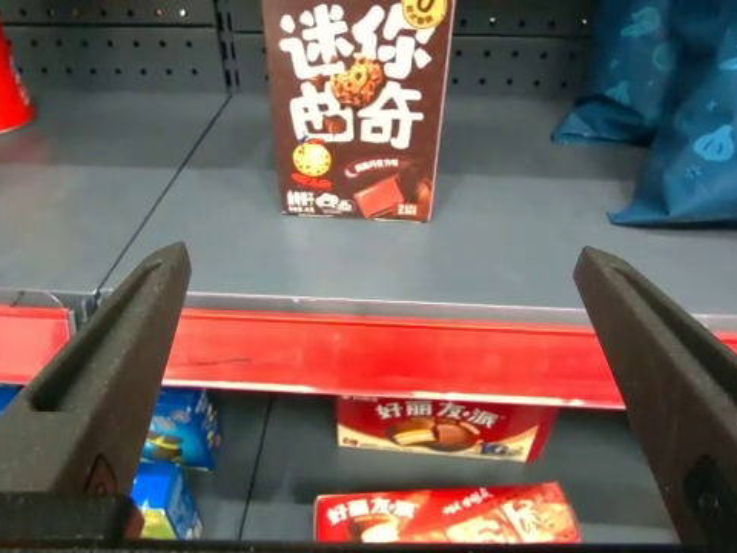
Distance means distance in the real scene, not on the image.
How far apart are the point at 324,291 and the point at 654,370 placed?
18.3 centimetres

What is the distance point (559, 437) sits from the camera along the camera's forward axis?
696 mm

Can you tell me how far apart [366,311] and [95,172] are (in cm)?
23.6

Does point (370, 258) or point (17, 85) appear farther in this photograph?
point (17, 85)

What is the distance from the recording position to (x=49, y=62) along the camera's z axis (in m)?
0.46

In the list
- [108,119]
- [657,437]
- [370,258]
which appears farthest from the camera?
[108,119]

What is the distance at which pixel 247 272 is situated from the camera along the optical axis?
0.27m

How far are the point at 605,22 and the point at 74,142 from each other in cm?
42.9

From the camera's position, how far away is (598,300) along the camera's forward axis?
0.384 feet

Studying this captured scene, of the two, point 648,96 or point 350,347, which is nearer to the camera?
point 350,347

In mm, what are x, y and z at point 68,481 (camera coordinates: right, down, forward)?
(-40, 27, 65)

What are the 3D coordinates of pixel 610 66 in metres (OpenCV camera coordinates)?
(0.186, -0.161, 0.393)

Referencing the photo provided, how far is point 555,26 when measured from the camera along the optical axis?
0.45 m

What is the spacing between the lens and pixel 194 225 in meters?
0.30

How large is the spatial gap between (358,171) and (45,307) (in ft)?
0.60

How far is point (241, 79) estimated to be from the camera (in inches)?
18.70

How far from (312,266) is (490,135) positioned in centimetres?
22.4

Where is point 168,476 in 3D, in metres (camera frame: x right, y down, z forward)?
(-0.191, 0.190, 0.472)

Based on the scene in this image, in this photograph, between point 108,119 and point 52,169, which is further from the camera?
point 108,119

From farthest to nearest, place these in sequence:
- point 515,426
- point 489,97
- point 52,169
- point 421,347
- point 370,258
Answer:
point 515,426 > point 489,97 > point 52,169 > point 370,258 > point 421,347

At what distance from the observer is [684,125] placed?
29.9 cm

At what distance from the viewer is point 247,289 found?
10.23 inches

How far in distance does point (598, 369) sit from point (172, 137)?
0.35 metres
